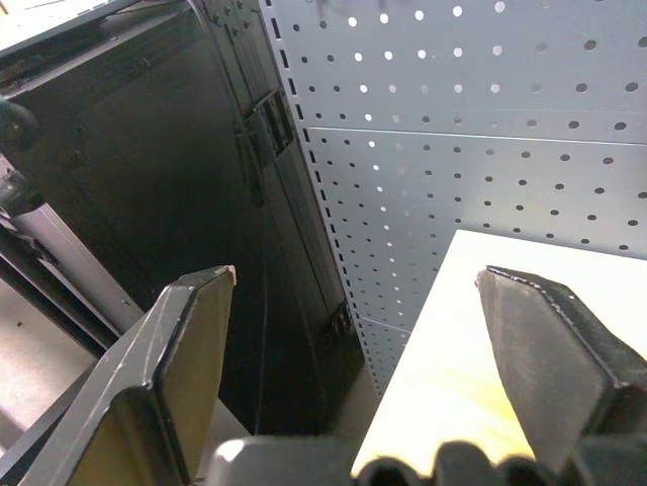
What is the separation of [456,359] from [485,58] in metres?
0.220

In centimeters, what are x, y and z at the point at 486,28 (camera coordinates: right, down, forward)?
(11.2, -14.9, 27.0)

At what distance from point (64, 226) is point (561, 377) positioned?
462mm

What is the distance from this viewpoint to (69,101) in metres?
0.378

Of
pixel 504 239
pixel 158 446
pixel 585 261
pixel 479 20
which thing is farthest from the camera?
pixel 504 239

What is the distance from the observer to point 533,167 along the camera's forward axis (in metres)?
0.319

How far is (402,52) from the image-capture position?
31.6cm

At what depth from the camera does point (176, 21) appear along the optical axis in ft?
1.515

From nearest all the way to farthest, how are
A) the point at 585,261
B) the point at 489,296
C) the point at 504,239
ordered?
the point at 489,296 → the point at 585,261 → the point at 504,239

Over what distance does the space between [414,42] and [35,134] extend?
33.7 cm

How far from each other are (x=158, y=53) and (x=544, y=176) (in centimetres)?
42.5

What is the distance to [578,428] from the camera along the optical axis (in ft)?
0.218

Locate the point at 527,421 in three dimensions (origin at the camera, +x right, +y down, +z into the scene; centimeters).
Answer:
(4.2, 3.6, 8.1)

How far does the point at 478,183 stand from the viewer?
0.361m

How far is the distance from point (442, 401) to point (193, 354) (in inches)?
9.46

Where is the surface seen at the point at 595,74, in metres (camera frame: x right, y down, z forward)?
(0.175, -0.110, 0.252)

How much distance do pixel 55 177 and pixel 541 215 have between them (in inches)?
17.87

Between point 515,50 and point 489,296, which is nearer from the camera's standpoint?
point 489,296

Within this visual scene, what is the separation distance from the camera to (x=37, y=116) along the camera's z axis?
0.360 m

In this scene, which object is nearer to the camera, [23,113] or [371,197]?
[23,113]

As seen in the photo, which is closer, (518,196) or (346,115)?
(518,196)

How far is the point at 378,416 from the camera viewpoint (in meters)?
0.275

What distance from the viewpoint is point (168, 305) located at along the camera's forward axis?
75mm
